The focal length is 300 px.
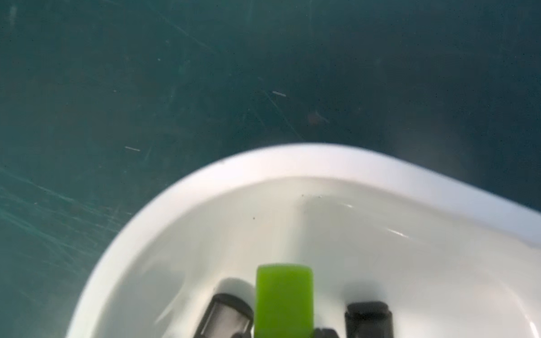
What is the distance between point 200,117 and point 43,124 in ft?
0.217

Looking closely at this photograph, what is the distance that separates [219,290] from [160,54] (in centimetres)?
9.2

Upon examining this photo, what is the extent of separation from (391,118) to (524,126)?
5.3 cm

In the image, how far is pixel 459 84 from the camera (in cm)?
12.3

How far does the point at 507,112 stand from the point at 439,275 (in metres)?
0.066

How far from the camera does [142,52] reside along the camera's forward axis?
12.6cm

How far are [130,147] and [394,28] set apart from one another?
116mm

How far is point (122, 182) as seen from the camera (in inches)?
4.98

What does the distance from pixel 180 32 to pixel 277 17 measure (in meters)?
0.040

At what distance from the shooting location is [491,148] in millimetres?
122

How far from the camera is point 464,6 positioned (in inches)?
4.84

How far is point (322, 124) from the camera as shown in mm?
124

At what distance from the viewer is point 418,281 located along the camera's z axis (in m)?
0.121

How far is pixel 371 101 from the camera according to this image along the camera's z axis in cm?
12.4

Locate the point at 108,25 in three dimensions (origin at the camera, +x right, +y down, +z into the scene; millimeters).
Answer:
(-66, -55, 127)

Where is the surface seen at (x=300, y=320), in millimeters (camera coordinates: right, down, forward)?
(8, 37, 79)

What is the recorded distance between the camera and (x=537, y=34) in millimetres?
122

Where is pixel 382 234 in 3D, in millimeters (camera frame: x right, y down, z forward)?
(45, 25, 121)
